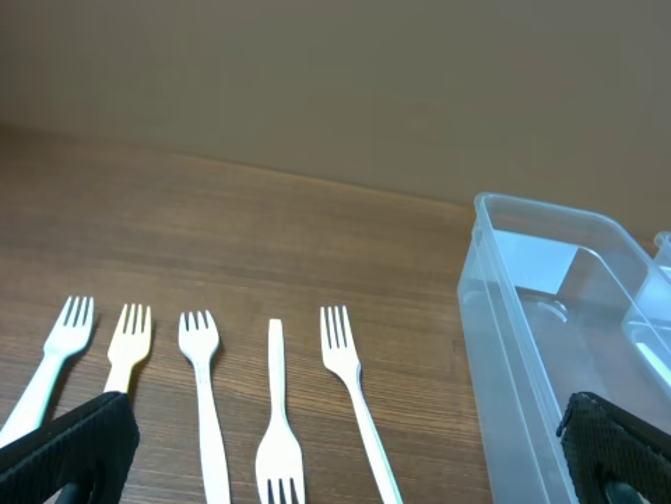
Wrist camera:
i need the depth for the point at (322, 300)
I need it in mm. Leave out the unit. 402
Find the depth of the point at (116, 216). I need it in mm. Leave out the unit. 471
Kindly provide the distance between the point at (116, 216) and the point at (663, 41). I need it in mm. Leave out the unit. 626
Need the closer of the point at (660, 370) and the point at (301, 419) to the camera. point at (301, 419)
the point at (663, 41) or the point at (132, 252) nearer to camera point at (132, 252)
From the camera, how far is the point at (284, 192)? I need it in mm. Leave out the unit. 575
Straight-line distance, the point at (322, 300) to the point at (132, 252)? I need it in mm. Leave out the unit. 181
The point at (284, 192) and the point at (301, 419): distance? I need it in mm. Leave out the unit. 338
